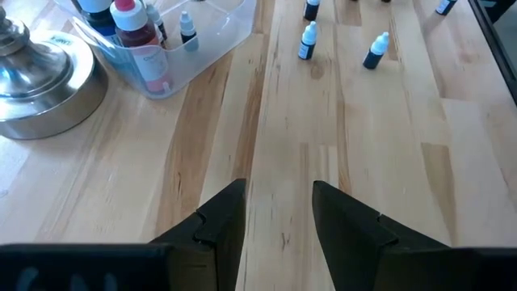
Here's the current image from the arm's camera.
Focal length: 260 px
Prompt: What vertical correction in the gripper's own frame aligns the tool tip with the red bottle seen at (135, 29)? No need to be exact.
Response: 8 cm up

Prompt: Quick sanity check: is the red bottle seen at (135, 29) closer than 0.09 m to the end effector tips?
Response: nope

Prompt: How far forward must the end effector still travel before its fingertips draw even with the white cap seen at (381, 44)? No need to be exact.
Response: 24 cm

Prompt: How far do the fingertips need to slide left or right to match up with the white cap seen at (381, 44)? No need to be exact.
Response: 14 cm right

